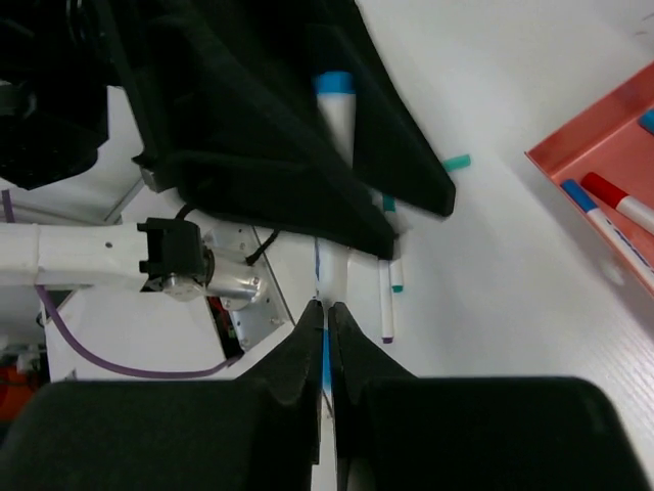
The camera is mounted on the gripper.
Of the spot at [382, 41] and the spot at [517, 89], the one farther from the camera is the spot at [382, 41].
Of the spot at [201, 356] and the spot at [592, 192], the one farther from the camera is the spot at [201, 356].
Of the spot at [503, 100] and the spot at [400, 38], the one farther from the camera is the spot at [400, 38].
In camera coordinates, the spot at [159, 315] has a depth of 666 millimetres.
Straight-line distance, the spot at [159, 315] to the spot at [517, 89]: 608 millimetres.
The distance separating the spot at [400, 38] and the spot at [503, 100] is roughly 169 millimetres.
